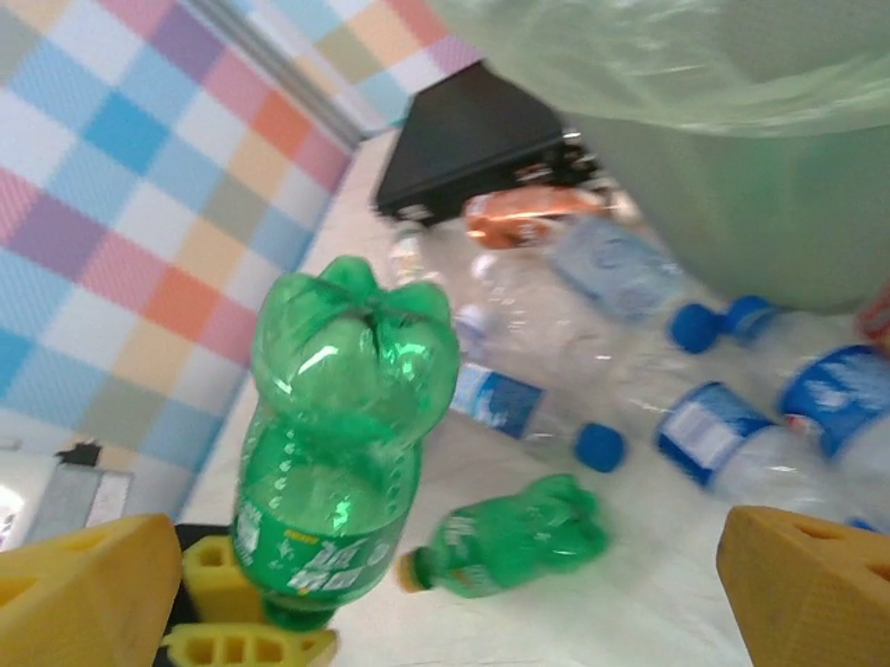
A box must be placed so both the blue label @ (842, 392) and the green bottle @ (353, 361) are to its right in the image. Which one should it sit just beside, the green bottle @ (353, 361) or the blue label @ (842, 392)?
the green bottle
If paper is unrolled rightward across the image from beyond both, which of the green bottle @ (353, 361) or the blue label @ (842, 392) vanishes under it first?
the green bottle
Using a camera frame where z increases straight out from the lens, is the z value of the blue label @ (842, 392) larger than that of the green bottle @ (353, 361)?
yes
